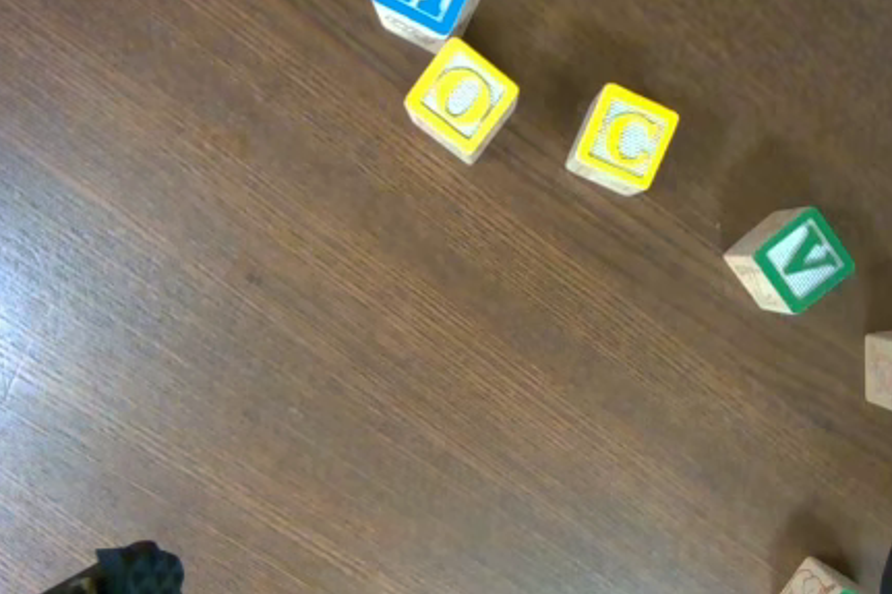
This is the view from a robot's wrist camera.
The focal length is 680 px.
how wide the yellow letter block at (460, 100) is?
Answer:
Approximately 32 mm
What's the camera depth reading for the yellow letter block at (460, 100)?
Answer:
Approximately 240 mm
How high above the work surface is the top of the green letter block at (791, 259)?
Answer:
Approximately 31 mm
